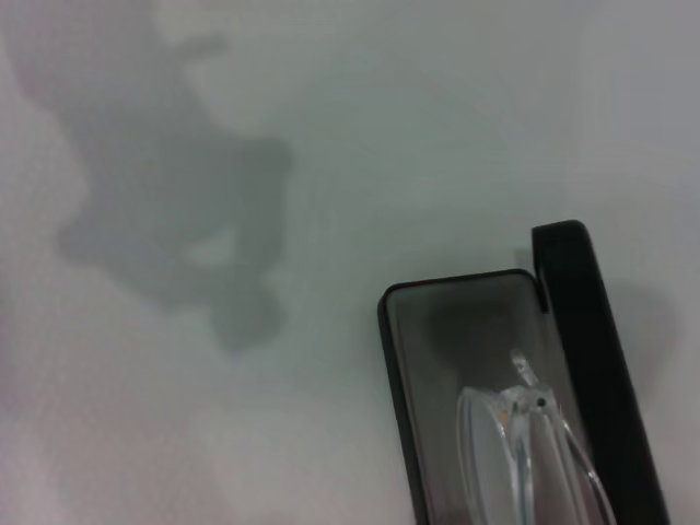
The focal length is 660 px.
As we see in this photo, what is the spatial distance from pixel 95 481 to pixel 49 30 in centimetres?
19.3

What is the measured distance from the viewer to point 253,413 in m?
0.257

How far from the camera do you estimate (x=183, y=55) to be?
300mm

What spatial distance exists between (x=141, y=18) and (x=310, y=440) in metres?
0.201

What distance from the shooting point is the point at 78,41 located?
294 mm

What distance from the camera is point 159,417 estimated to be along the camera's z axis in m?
0.251

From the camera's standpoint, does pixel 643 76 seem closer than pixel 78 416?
No

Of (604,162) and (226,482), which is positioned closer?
(226,482)

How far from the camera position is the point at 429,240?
292mm

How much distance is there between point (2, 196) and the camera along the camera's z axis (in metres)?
0.269

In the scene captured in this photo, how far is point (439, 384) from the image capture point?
0.858 feet

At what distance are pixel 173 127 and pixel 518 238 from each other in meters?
0.160

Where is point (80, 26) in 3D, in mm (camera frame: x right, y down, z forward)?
(-123, -105, 296)

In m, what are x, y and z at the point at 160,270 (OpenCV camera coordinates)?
(-0.080, 0.002, 0.269)

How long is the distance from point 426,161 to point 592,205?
0.262 ft

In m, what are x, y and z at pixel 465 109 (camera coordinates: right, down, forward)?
(0.051, -0.073, 0.313)

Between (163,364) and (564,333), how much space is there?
5.87 inches

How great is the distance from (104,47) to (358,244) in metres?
0.142

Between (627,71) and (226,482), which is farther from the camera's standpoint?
(627,71)

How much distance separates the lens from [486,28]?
0.328m

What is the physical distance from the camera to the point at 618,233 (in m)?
0.306
